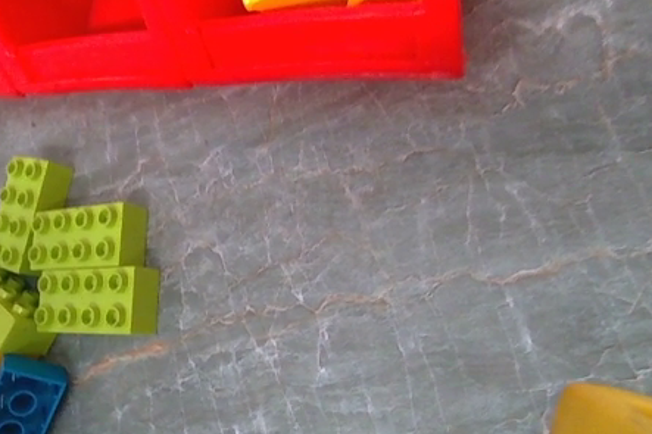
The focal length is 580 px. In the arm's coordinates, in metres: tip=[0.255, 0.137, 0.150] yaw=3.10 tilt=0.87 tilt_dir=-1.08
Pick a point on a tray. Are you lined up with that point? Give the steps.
Tray: pixel (315, 53)
Spot straight below the gripper: (460, 377)
Offset right in the picture ≈ -0.036 m
Offset up in the picture ≈ 0.121 m
Picture right, in the arm's axes = (cos(yaw), sin(yaw)) = (cos(3.10), sin(3.10)) = (-0.999, 0.042)
Picture up, in the arm's axes = (-sin(yaw), cos(yaw)) = (-0.042, -0.999)
Move = offset right × picture right + offset up × picture up = -0.036 × (-0.999, 0.042) + 0.121 × (-0.042, -0.999) = (0.031, -0.122) m
New position = tip + move = (0.255, 0.137) + (0.031, -0.122) = (0.286, 0.015) m
Length of the move = √(0.031² + (-0.122)²) = 0.126 m
Lined up (within 0.02 m)? 0.126 ≥ 0.02, so no
